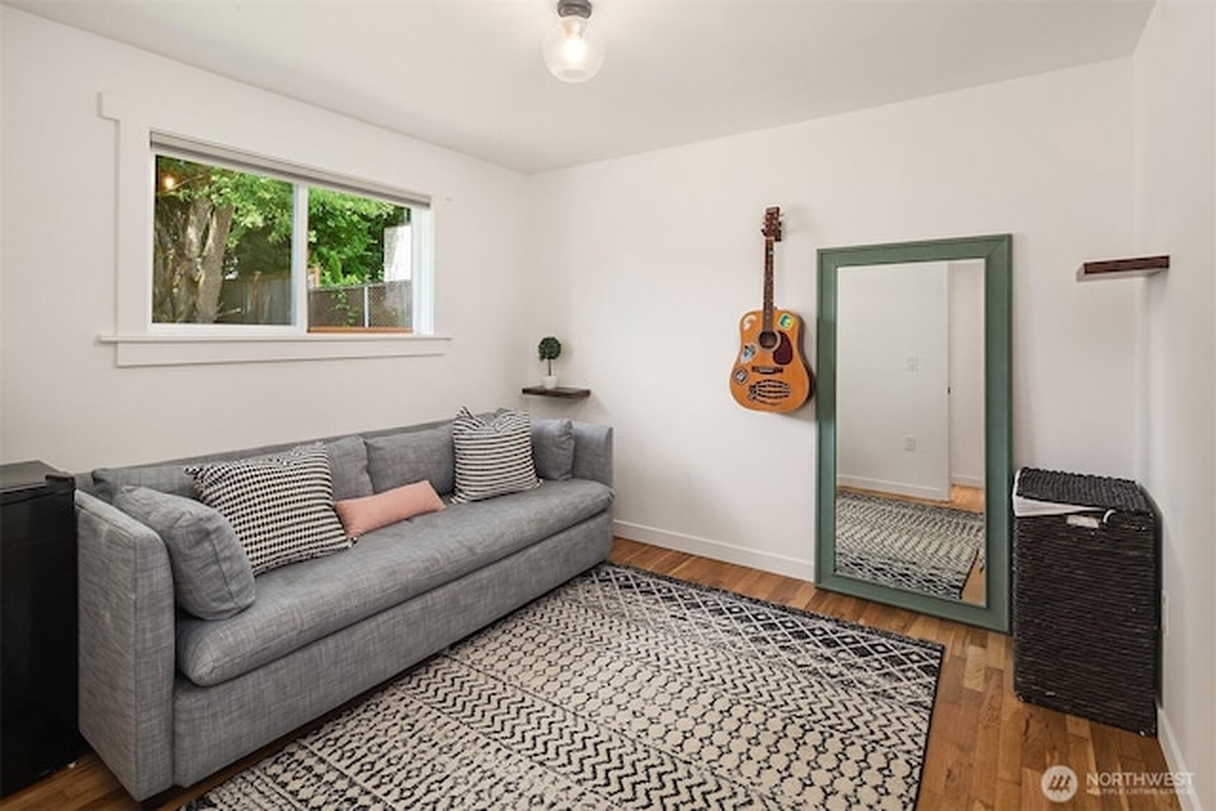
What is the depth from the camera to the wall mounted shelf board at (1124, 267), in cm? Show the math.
Edges: (1077, 272), (1170, 262)
True size parallel to the image plane ~ 30.0 cm
Size in the image = sqrt((1170 - 1077)**2 + (272 - 262)**2) = 94 px
Focal length ~ 640 px
Distance = focal length * true size / size in the image = 640 * 30.0 / 94 = 204.3 cm
